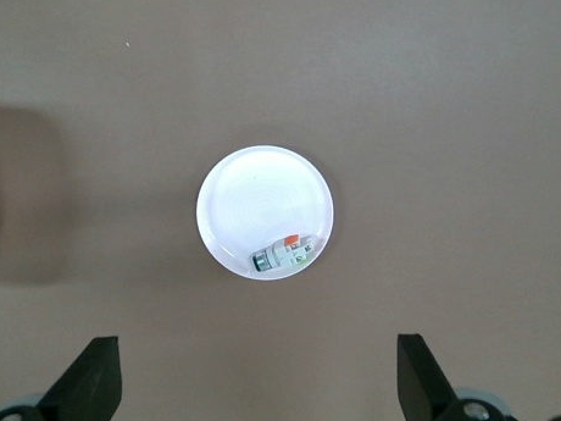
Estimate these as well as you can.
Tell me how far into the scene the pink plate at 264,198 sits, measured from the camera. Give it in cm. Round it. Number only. 64
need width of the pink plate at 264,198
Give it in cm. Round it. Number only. 18
